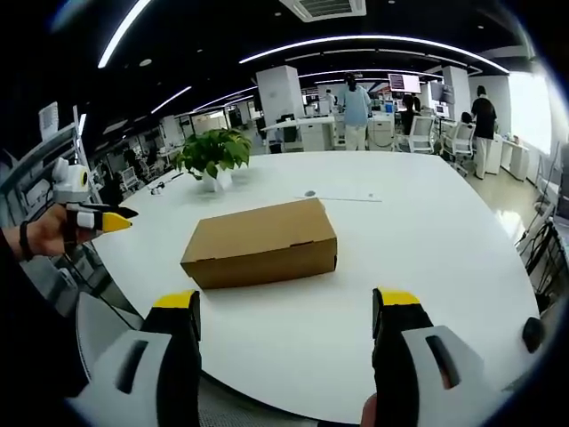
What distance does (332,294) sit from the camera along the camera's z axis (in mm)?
308

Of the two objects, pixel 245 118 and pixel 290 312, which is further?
pixel 245 118

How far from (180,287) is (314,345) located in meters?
0.325

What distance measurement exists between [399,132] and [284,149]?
2.855 metres

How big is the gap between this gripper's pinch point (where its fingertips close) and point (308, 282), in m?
0.232

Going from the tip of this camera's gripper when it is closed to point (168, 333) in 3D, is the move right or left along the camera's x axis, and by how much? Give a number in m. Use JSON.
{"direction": "left", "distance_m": 0.060}

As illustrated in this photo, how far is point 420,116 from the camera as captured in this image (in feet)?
5.615

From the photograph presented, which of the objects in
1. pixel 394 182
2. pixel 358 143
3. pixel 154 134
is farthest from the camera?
pixel 154 134

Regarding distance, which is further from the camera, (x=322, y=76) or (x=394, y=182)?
(x=322, y=76)

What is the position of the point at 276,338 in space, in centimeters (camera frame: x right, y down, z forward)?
(-1.5, 20.6, 25.1)

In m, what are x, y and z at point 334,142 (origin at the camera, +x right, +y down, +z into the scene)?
(0.897, -1.229, 3.171)

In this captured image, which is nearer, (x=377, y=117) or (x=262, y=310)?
(x=262, y=310)

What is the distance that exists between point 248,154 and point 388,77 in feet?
9.501

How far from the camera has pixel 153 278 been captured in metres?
0.401

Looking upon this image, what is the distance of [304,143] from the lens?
3.210m

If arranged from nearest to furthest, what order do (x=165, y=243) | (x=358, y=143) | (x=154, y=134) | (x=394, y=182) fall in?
(x=165, y=243) < (x=394, y=182) < (x=358, y=143) < (x=154, y=134)

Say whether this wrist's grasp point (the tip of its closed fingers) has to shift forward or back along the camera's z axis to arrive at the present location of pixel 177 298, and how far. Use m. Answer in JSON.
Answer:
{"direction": "back", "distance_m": 0.043}

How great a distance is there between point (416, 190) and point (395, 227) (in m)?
0.245

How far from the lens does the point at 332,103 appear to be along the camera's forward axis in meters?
4.794

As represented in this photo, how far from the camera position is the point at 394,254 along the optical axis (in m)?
0.349

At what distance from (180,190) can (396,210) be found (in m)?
1.104

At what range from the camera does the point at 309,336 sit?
0.805ft

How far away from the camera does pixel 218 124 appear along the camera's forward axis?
18.672 feet

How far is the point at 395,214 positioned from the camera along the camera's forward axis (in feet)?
1.513

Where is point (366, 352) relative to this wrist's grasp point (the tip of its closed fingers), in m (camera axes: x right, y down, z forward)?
(0.109, 0.155, 0.071)

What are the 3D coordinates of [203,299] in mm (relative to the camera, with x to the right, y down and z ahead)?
(-173, 187, 336)

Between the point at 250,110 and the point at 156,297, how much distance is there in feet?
21.107
